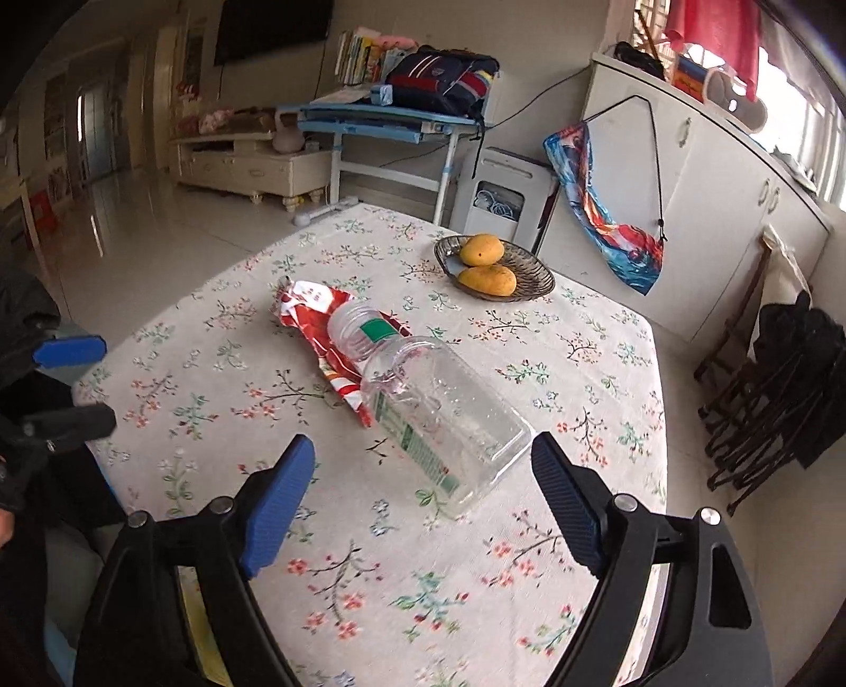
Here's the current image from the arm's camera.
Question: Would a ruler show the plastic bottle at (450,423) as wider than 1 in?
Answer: yes

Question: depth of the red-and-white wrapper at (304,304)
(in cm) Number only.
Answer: 23

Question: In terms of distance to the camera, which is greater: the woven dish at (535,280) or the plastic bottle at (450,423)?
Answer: woven dish

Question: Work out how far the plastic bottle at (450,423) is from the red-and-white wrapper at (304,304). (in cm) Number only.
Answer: 14

